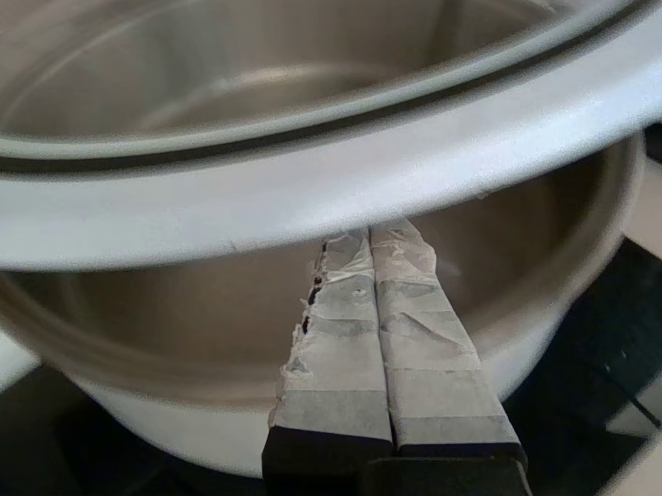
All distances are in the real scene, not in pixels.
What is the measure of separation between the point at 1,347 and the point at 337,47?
0.28m

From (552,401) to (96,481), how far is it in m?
0.24

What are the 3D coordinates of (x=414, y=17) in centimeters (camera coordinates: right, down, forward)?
(5.6, -15.4, 32.2)

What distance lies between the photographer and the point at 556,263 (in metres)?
0.16

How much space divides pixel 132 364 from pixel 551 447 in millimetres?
211

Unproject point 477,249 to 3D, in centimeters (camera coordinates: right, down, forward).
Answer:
(8.5, 0.1, 28.1)

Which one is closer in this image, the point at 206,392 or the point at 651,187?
the point at 206,392

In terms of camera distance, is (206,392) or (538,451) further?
(538,451)

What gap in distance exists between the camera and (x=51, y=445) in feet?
0.80

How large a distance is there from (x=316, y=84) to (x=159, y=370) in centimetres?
27.0

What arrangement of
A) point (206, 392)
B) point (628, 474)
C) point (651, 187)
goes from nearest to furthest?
point (206, 392) < point (628, 474) < point (651, 187)

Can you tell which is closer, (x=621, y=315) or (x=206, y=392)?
(x=206, y=392)

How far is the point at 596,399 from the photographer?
10.27 inches

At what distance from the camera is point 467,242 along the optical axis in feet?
0.94

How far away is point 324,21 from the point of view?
1.122 ft

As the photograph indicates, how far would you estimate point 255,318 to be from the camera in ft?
0.91

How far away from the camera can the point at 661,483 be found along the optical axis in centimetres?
23.5

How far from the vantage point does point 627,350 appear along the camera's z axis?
0.916 feet

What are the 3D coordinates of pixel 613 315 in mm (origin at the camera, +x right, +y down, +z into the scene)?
(172, 41, 293)

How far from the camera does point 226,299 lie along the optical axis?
287 millimetres

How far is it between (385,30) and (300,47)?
0.06m

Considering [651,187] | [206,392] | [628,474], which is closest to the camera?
[206,392]
